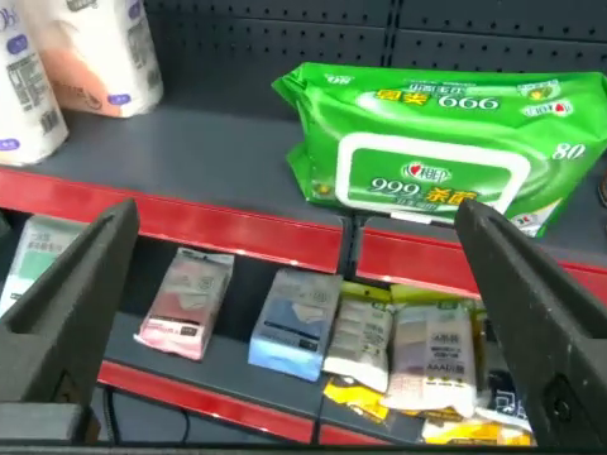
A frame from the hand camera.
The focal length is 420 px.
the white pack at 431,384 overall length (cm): 17
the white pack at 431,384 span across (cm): 11
